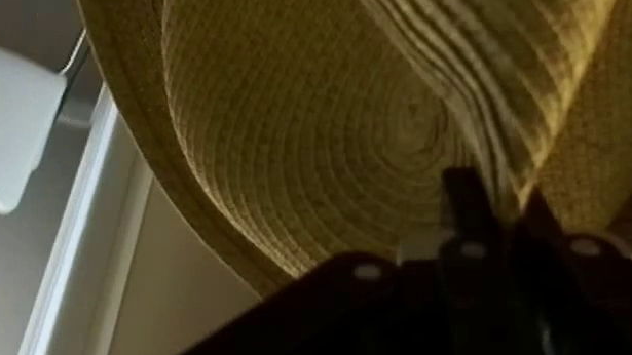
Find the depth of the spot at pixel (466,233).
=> I'd say 13.4 centimeters.
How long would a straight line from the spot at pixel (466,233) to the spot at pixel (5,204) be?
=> 126.8 centimeters or so.
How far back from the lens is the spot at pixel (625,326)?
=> Roughly 9.9 centimeters.
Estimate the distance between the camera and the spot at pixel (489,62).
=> Around 13.9 centimeters.
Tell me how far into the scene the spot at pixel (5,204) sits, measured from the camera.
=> 128.2 centimeters.
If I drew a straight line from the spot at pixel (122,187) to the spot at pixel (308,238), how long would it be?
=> I get 27.9 centimeters.
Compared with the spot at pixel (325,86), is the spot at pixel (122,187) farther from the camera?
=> Yes
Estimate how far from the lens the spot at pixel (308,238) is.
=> 19.9 centimeters from the camera.
